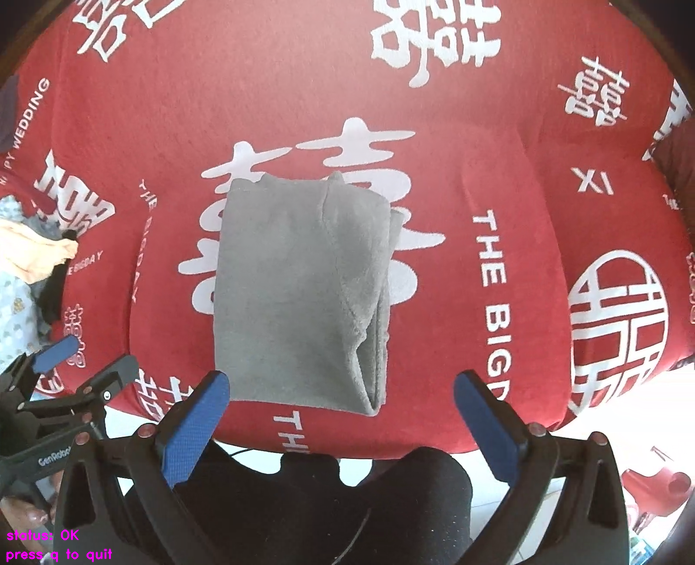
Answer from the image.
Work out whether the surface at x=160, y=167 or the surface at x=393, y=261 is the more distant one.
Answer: The surface at x=160, y=167
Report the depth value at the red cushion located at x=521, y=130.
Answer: 12.8 inches
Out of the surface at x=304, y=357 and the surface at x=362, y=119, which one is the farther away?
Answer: The surface at x=362, y=119
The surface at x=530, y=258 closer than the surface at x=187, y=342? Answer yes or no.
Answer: Yes
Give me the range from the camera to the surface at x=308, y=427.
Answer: 12.8 inches
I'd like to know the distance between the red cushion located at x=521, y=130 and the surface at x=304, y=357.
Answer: 20.1 inches
